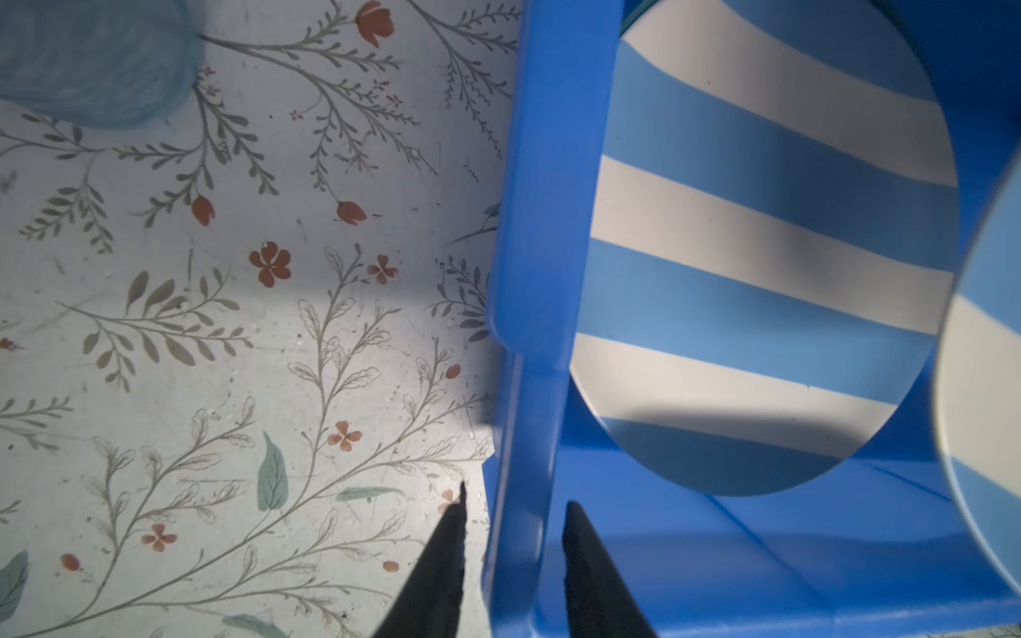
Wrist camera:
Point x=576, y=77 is 96 millimetres above the table.
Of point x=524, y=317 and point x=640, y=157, point x=524, y=317 is higher.
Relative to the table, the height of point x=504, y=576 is 95 millimetres.
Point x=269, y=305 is 0 millimetres above the table.
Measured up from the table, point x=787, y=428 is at 48 millimetres.
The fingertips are 89 millimetres off the table.
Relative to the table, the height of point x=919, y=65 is 47 millimetres.
